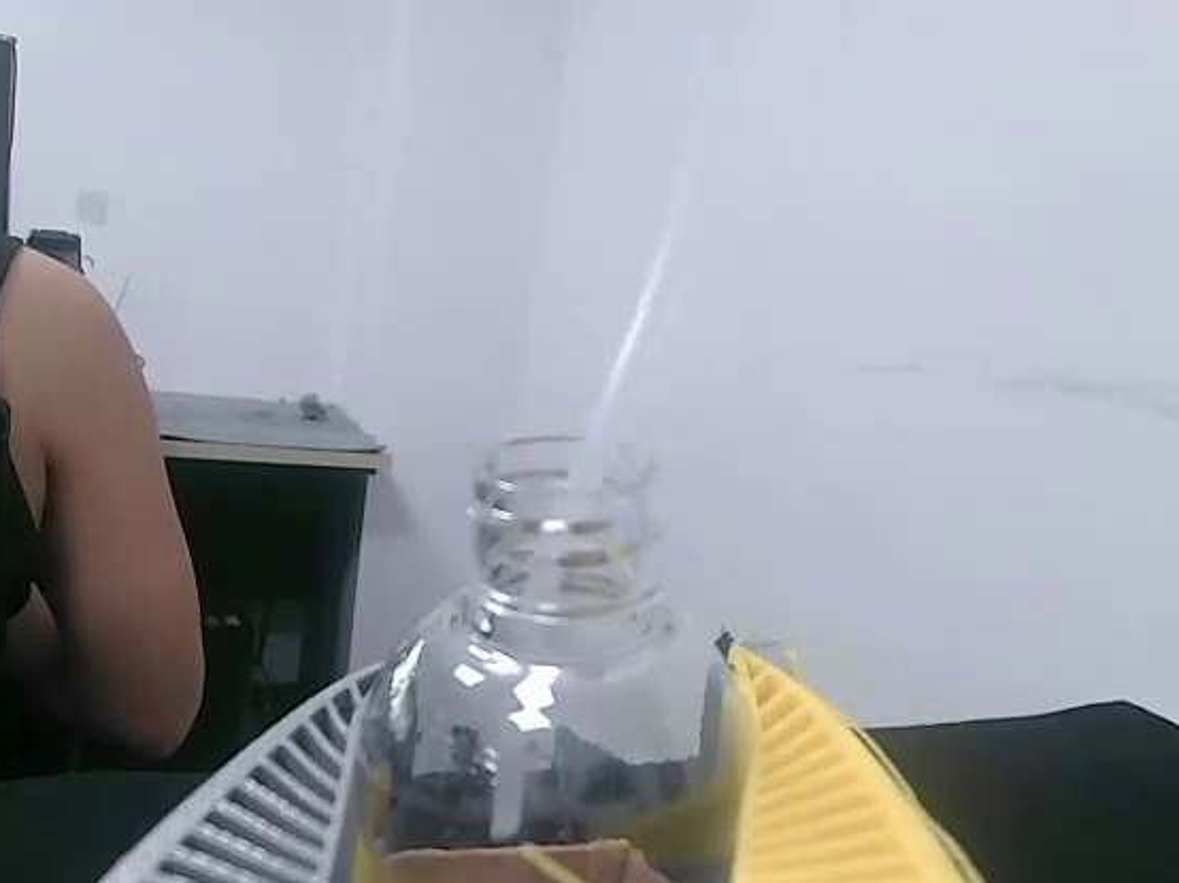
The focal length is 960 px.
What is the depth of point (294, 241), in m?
1.64
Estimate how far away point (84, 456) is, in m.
0.61
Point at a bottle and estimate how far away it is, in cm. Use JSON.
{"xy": [556, 735], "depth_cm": 10.1}
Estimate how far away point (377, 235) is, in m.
1.66
